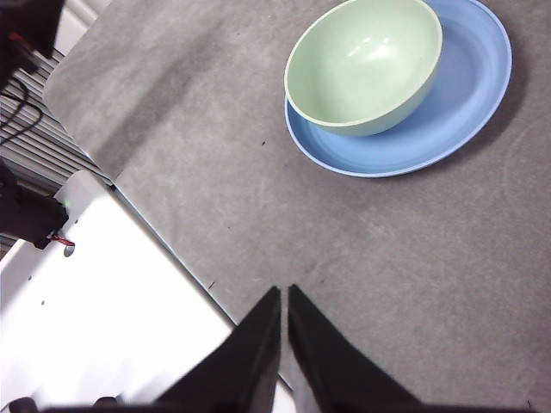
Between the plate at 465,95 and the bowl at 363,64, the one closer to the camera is the plate.
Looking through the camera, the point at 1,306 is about 513 millimetres away.
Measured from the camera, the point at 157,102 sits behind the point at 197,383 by 463 millimetres.
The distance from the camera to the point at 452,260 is 298 millimetres.
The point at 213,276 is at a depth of 388 millimetres.
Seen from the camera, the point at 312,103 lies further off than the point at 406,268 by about 72 millimetres.
